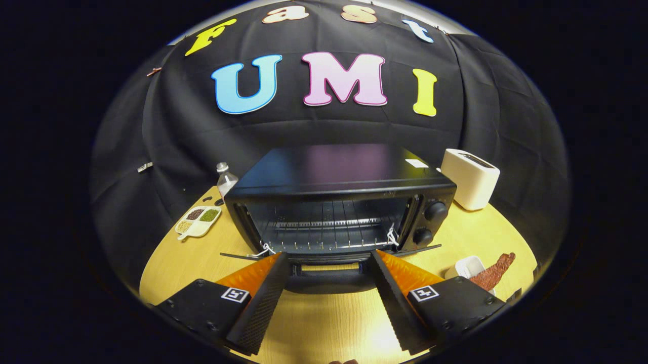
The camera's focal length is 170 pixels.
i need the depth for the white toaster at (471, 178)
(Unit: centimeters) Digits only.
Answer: 36.1
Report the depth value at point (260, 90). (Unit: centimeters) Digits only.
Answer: 51.1
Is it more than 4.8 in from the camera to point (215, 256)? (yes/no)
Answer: yes
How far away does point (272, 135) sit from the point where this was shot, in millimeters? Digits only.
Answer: 629
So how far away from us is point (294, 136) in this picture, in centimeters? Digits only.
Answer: 64.3
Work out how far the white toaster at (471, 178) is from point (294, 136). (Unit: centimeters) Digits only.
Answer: 66.8
